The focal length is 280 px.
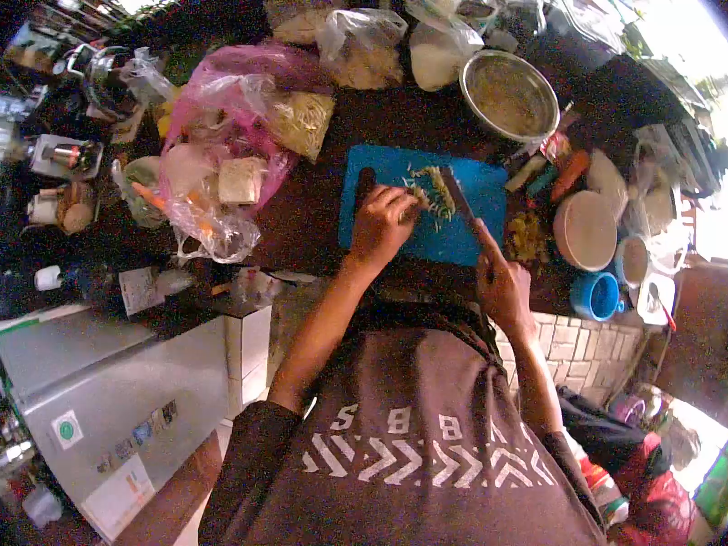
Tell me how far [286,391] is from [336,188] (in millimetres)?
327

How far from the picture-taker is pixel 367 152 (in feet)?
1.485

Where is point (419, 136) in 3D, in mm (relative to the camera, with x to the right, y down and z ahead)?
(98, -245, 452)

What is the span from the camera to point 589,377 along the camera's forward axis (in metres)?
1.600

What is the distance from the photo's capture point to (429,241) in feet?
1.495

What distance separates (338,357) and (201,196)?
377 millimetres

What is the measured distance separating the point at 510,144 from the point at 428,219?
0.771 feet

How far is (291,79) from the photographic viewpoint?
0.424 metres

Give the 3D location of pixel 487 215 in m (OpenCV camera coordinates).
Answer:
(0.217, -0.102, 0.454)

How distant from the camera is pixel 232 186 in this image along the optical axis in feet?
1.469

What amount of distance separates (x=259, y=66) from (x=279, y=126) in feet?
0.512

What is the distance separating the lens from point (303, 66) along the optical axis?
424mm

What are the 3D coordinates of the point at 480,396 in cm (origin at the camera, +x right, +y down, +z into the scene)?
(14.1, 14.8, 29.2)

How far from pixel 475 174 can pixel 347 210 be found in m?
0.238

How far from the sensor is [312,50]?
422 millimetres

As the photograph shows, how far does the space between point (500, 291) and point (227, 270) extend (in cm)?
103.1

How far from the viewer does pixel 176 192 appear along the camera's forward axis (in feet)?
1.418

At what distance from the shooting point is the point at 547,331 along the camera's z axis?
4.919ft
